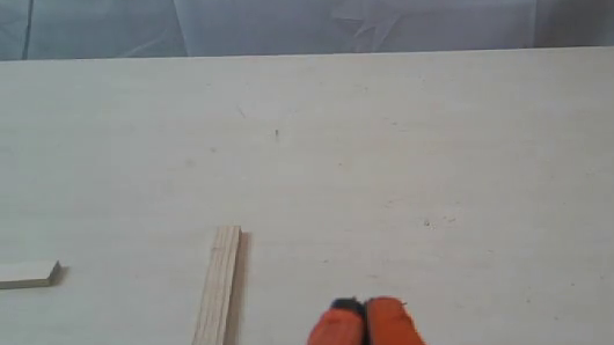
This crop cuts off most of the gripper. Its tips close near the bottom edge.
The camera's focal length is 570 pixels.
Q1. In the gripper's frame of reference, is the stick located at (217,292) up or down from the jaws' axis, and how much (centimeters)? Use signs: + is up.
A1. -11.2

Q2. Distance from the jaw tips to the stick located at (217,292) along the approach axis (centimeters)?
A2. 21.0

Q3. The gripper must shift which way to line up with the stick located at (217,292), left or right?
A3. left

